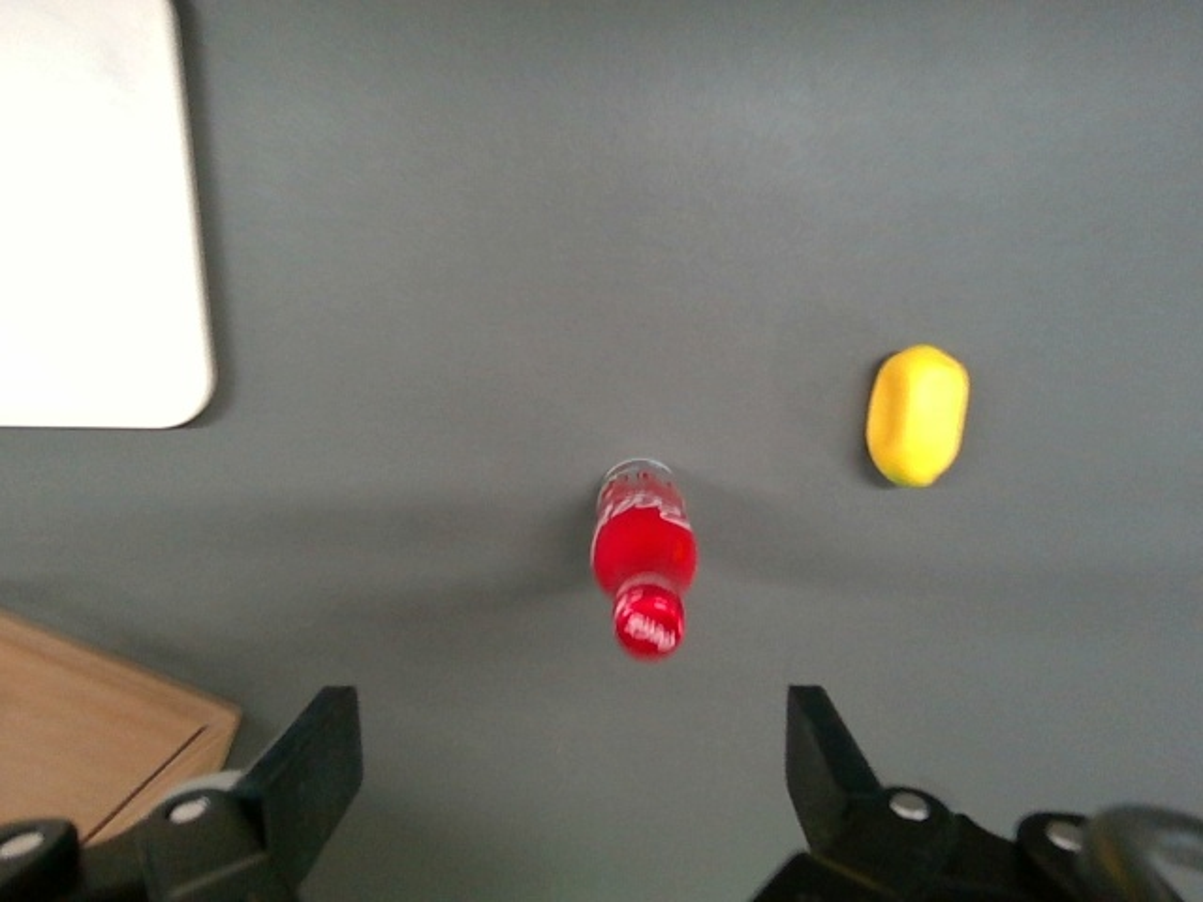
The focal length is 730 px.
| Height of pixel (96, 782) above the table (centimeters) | 10.1 |
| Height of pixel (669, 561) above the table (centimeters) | 15.5 |
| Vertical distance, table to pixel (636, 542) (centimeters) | 14.7 |
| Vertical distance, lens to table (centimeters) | 44.3 |
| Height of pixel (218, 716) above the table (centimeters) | 1.6 |
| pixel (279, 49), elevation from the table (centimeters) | 0.0 |
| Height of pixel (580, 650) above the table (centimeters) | 0.0 |
